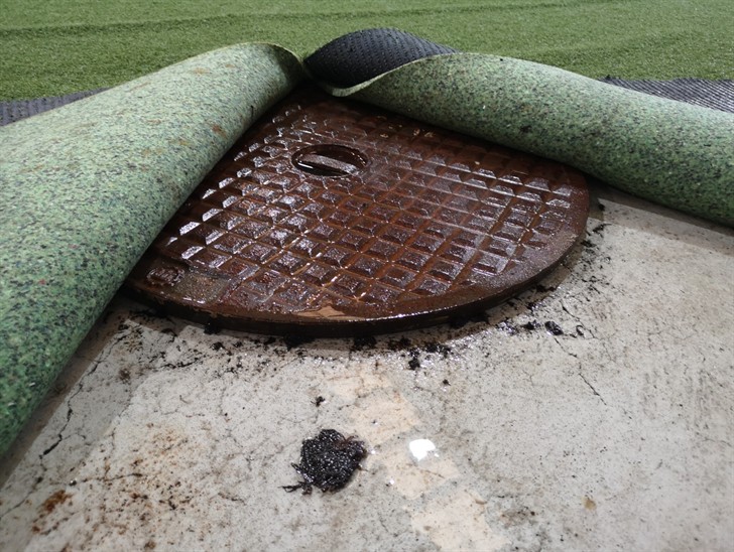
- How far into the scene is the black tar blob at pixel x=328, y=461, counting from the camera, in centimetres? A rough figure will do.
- about 107 cm
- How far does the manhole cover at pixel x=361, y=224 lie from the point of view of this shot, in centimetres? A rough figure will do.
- about 130 cm
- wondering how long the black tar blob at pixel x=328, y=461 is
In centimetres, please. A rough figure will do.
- about 9 cm
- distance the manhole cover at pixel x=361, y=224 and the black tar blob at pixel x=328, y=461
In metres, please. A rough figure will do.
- about 0.35 m
